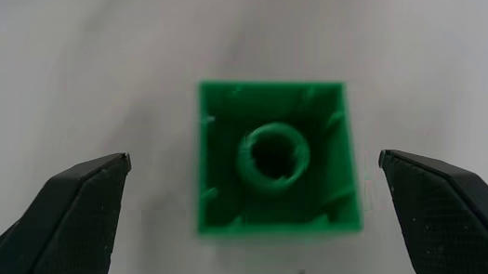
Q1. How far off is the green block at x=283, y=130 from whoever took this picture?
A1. Roughly 0.099 m.

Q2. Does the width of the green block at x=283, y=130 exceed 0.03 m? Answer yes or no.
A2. yes

